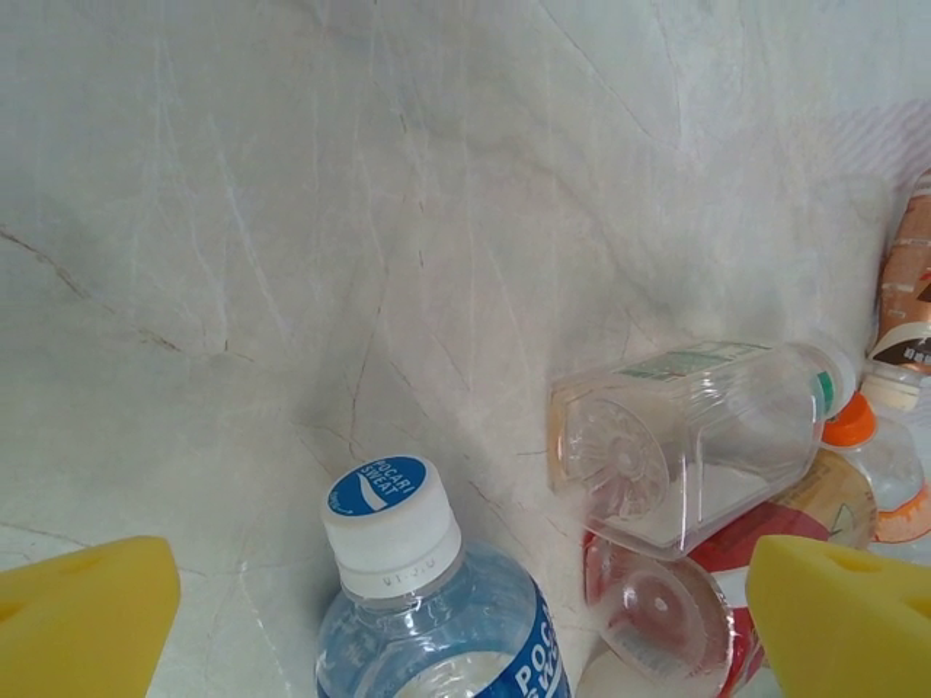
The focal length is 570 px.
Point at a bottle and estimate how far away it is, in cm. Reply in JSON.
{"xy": [666, 444], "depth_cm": 17.4}
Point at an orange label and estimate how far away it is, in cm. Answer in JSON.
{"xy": [904, 524], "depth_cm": 33.6}
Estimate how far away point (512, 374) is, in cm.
20.2
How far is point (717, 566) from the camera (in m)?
0.20
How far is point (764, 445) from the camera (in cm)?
20.2
